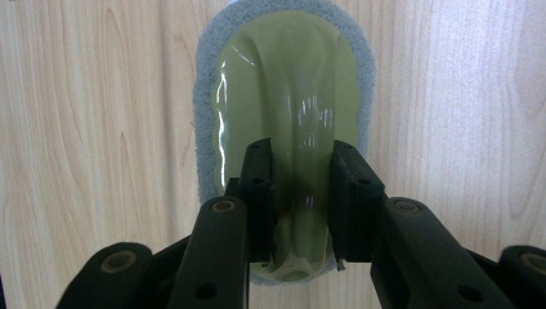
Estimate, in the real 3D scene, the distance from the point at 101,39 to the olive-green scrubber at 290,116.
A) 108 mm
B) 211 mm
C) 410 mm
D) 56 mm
B
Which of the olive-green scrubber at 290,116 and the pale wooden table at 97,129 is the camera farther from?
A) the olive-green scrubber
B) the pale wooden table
B
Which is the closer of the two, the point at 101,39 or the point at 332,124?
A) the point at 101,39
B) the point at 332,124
B
